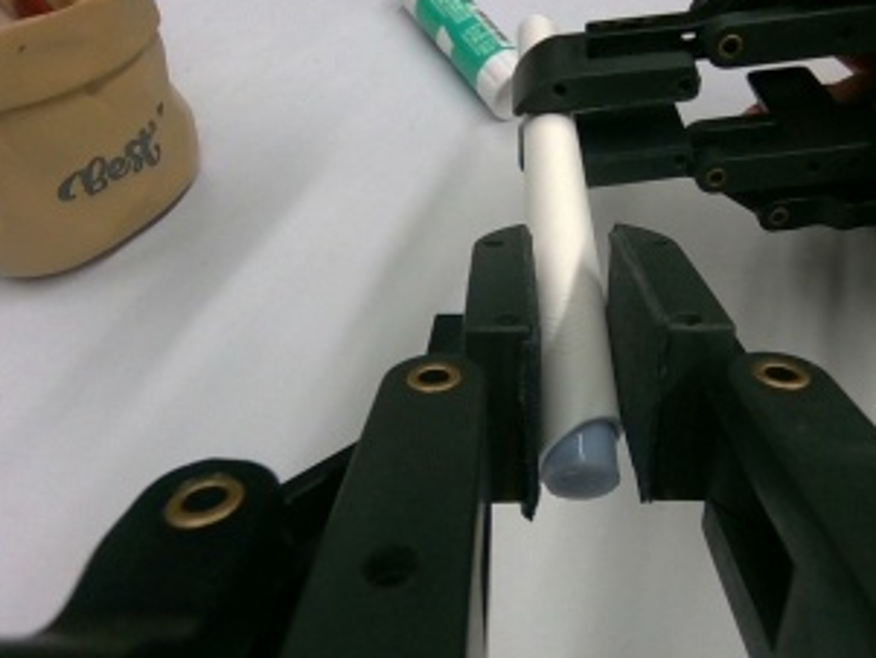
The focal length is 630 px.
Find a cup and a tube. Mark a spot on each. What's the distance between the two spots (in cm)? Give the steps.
Cup: at (42, 147), depth ≈ 16.2 cm
Tube: at (455, 27), depth ≈ 27.2 cm
Gap in the image plane ≈ 12.3 cm
Depth gap = 27.2 - 16.2 = 11.0 cm
Straight-line distance = sqrt(gap in the image plane^2 + depth gap^2) = sqrt(12.3^2 + 11.0^2) = 16.5 cm
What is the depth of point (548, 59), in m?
0.142
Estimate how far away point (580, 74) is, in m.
0.137
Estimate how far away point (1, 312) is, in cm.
18.6
